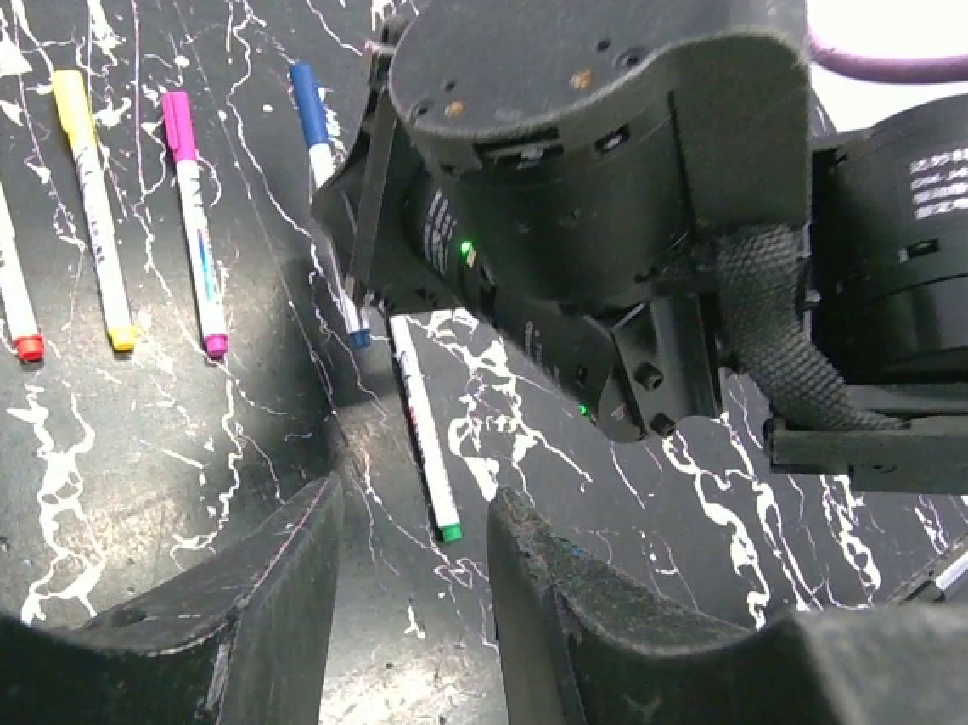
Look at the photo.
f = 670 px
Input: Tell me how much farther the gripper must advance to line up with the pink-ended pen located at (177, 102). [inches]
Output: Roughly 9.7 in
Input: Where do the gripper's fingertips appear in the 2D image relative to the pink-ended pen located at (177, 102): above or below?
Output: Below
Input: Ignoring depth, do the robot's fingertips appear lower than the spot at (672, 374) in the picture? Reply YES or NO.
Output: YES
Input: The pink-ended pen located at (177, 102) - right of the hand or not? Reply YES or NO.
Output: NO
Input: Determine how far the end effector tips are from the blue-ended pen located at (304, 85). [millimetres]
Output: Roughly 264 mm
